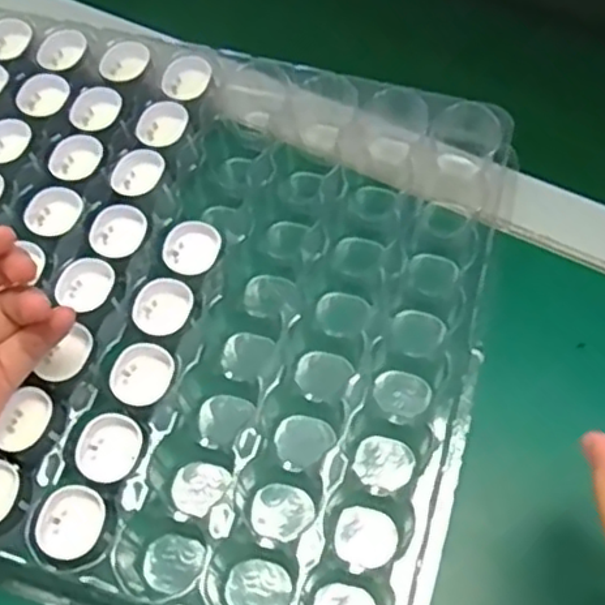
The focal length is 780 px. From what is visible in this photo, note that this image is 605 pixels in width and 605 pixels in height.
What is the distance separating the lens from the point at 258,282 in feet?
1.406

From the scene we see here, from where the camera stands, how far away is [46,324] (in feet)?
1.106

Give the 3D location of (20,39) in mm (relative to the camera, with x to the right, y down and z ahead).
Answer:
(-173, -161, 478)

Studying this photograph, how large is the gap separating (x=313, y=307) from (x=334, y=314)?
0.013 metres

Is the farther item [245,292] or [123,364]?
[245,292]

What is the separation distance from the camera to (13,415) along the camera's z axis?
368mm

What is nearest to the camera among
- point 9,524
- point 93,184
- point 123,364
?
point 9,524

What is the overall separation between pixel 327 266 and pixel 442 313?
66 mm

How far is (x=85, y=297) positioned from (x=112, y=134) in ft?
0.311

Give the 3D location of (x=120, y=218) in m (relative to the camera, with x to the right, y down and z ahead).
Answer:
(-0.097, -0.045, 0.416)

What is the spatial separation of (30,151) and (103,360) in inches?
5.36

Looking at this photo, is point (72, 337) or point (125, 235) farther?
point (125, 235)

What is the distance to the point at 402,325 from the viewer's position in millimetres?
418

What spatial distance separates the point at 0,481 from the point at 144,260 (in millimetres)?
124

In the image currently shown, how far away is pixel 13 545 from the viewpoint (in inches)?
13.00

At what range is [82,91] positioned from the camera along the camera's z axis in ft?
1.471

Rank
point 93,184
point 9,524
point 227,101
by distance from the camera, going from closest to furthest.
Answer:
point 9,524 < point 93,184 < point 227,101

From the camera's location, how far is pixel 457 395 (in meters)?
0.395

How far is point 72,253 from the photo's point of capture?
0.396 meters

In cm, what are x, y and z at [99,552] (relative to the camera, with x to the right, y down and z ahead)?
(-8.6, 10.5, 33.1)

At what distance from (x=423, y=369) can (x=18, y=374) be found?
0.642 ft

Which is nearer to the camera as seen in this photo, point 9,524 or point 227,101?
point 9,524

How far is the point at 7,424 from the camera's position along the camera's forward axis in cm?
36.4
